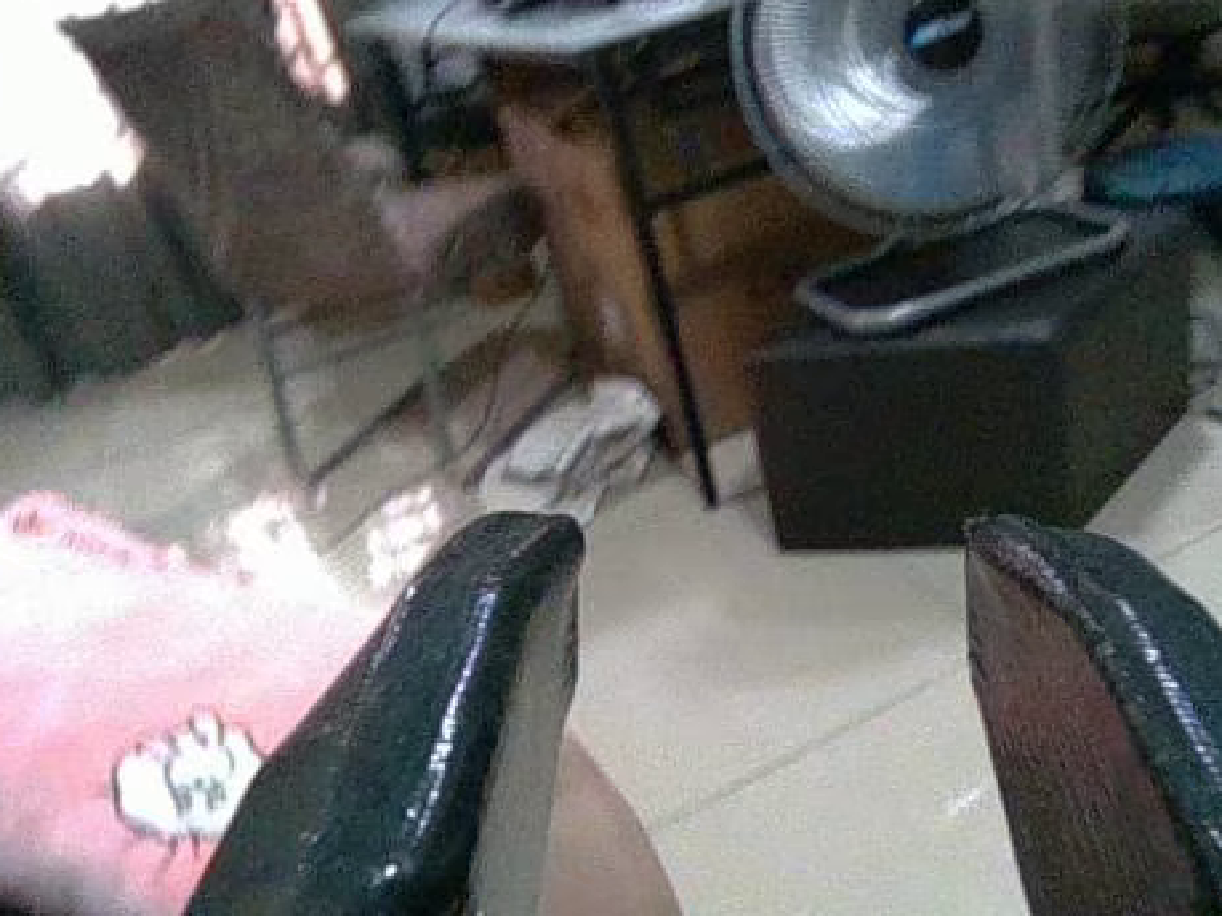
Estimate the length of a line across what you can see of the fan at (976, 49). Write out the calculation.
True span ≈ 40.6 cm
Endpoints: (746, 119), (1116, 8)
Span in the image = √((1116 − 746)² + (119 − 8)²) = 386 px
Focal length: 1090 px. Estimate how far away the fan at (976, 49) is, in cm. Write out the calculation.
Distance from the camera = focal length × true span ÷ span in the image = 1090 × 40.6 ÷ 386 = 114.6 cm
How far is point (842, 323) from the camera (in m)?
1.21
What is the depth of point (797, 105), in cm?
115.1
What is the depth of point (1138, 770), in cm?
6.6
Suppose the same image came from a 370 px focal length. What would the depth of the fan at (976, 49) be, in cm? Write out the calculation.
Distance from the camera = focal length × true span ÷ span in the image = 370 × 40.6 ÷ 386 = 38.9 cm
